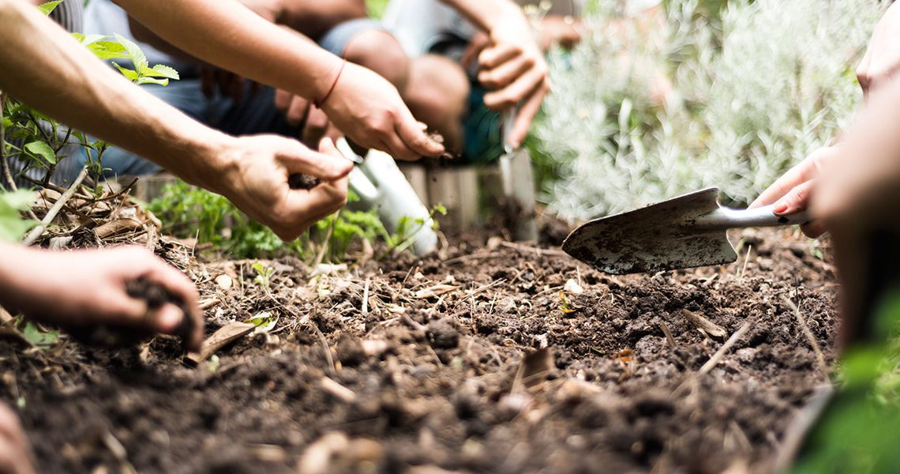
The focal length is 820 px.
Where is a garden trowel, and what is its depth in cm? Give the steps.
Location: (669, 235)
Endpoints: (563, 249), (805, 212)
Apparent span = sqrt((805 - 563)^2 + (249 - 212)^2) = 245 px
Actual span: about 21.0 cm
Distance from the camera = focal length * actual span / apparent span = 820 * 21.0 / 245 = 70.3 cm
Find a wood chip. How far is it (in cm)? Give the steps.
Location: (219, 340)
Endpoints: (185, 363), (249, 324)
Apparent span = sqrt((249 - 185)^2 + (363 - 324)^2) = 75 px
Actual span: about 5.5 cm
Distance from the camera = focal length * actual span / apparent span = 820 * 5.5 / 75 = 60.1 cm
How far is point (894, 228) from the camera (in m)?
0.425
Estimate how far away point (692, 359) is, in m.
0.587
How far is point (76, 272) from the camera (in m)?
0.457
